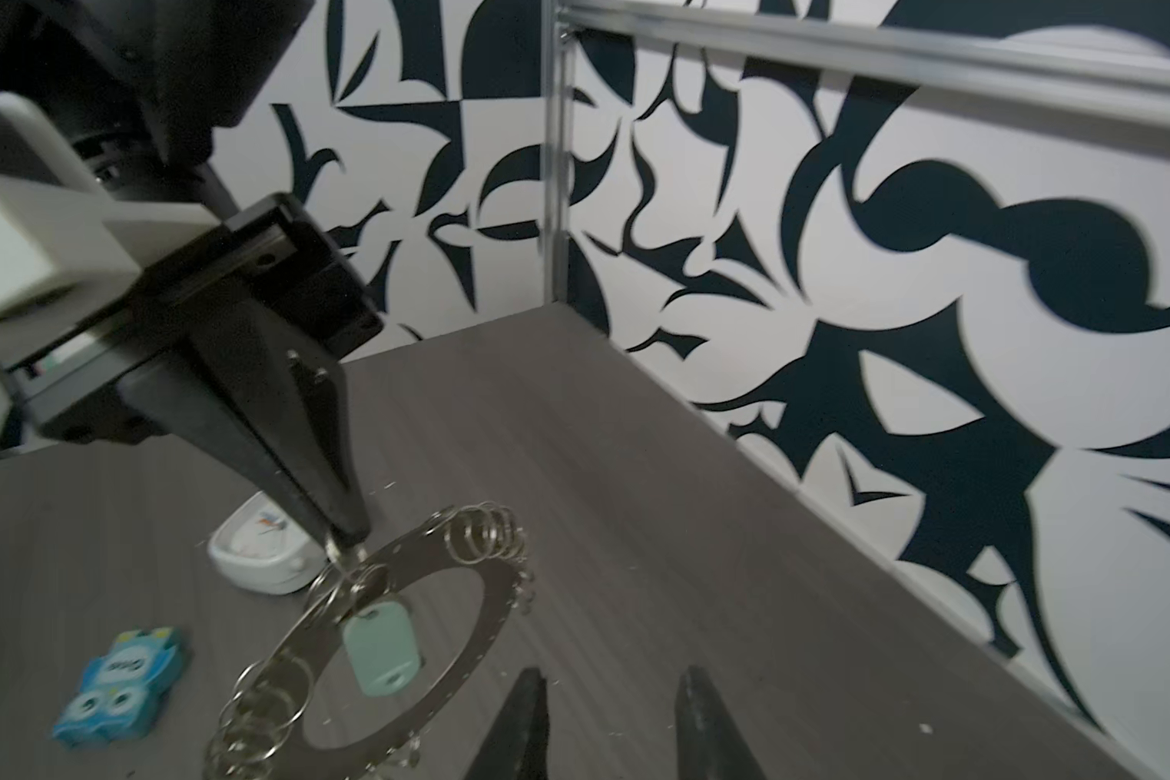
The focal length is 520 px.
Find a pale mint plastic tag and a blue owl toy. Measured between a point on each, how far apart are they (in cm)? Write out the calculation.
Pale mint plastic tag: pixel (379, 638), depth ≈ 18.9 cm
Blue owl toy: pixel (128, 676), depth ≈ 36.9 cm
Offset in the image plane ≈ 28.3 cm
Depth offset = 36.9 - 18.9 = 18.0 cm
Distance = √(offset in the image plane² + depth offset²) = √(28.3² + 18.0²) = 33.5 cm
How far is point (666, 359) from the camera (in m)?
0.766
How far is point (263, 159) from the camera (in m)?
0.609
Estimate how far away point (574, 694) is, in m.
0.406
